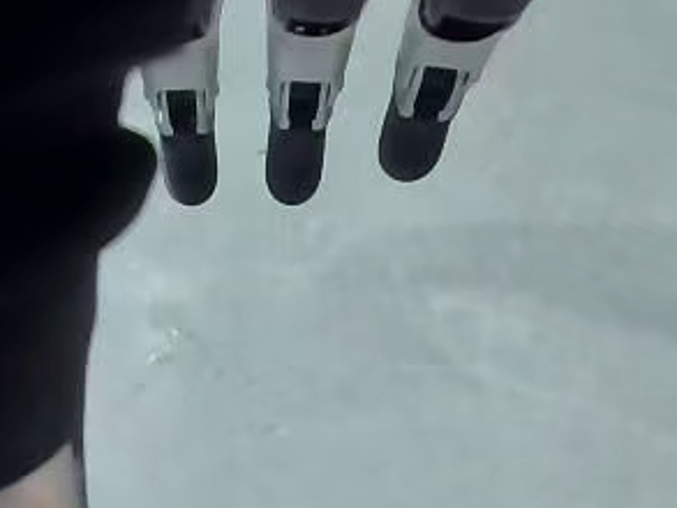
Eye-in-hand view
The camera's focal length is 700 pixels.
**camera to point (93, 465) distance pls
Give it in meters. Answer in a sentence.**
Point (93, 465) appears at a camera distance of 0.210 meters.

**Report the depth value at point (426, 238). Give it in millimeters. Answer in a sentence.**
The depth of point (426, 238) is 254 millimeters.

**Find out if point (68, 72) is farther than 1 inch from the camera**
yes

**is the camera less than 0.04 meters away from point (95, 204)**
no

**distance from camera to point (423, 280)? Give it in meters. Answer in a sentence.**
Relative to the camera, point (423, 280) sits at a depth of 0.248 meters.

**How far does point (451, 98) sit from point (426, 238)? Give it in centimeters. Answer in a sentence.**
From point (426, 238) to point (451, 98) it is 7.4 centimeters.

